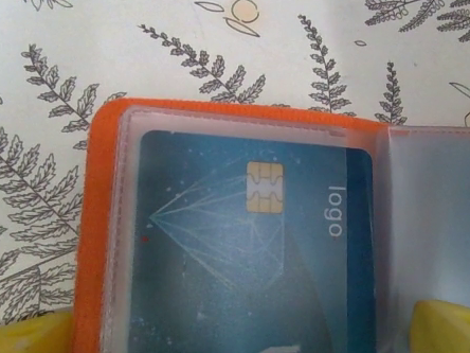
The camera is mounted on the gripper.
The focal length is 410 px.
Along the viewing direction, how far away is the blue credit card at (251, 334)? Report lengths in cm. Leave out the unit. 8.3
